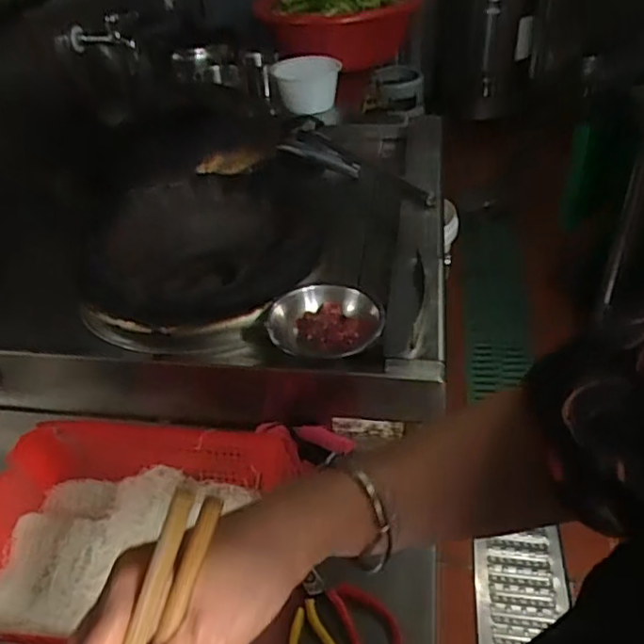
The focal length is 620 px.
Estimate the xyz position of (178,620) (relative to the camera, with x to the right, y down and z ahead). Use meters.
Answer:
(-0.059, 0.123, 0.255)

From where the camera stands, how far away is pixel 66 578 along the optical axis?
26.47 inches

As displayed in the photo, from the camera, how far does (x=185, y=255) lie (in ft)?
4.072

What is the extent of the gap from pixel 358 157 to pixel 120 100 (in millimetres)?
580

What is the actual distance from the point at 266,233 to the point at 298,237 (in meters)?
0.127

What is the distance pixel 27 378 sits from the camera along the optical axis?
93.6 cm

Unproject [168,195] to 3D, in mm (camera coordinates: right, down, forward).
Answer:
(-292, -240, 1179)

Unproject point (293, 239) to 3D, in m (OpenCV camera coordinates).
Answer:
(-0.064, -0.182, 1.378)

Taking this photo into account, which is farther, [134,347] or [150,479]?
[134,347]

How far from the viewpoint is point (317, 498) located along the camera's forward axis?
30.0cm

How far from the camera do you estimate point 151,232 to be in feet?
3.925

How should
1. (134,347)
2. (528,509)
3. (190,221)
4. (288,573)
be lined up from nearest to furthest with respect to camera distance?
(288,573)
(528,509)
(134,347)
(190,221)

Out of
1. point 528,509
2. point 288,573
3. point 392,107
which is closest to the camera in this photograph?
point 288,573

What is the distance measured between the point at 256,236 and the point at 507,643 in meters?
0.872

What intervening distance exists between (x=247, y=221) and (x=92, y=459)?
0.624 m

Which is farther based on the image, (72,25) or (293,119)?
(293,119)

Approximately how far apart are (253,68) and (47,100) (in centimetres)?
54.8

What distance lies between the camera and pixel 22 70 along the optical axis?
1.367m

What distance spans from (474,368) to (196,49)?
126.7 centimetres

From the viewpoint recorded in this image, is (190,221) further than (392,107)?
No

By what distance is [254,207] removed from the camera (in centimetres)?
124.8

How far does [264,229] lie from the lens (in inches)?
51.03

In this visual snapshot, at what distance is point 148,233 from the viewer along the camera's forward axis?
3.925 feet
